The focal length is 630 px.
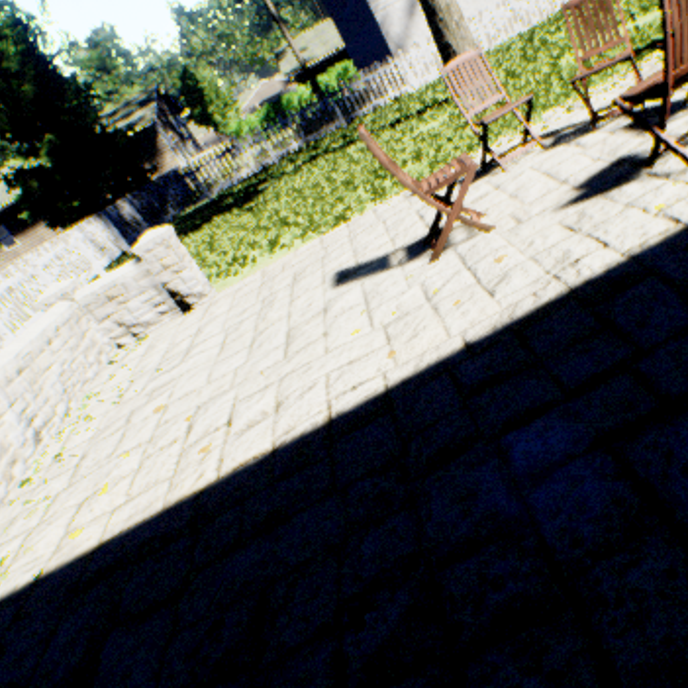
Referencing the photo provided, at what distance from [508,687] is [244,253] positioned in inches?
353

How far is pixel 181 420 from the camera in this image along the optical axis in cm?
507

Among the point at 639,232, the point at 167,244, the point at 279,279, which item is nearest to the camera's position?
the point at 639,232

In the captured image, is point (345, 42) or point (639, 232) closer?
point (639, 232)

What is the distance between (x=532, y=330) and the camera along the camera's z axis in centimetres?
330

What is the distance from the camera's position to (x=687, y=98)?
16.9 ft

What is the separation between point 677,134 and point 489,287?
86.1 inches

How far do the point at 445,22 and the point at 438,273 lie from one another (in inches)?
397

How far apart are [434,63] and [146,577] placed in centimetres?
2229

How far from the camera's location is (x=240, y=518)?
10.8 feet

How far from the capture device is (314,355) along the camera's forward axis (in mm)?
4738

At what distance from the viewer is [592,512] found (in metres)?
2.01

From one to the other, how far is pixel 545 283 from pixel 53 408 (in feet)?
17.3

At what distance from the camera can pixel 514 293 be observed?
3.81m

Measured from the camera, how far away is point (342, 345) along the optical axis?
4.61 metres

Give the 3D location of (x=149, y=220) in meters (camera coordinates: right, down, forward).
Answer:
(-6.48, -4.23, 23.58)

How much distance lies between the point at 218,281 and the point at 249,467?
6143mm

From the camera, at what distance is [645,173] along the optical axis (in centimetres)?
433

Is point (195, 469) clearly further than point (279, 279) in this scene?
No

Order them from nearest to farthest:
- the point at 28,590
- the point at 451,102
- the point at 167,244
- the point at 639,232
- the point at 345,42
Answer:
the point at 639,232 < the point at 28,590 < the point at 167,244 < the point at 451,102 < the point at 345,42

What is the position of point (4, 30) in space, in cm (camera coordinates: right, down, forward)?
(-1118, -1059, 2422)

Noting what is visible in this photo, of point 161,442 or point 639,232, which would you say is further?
point 161,442

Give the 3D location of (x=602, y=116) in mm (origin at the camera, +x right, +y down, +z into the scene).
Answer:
(2548, -2223, 5895)
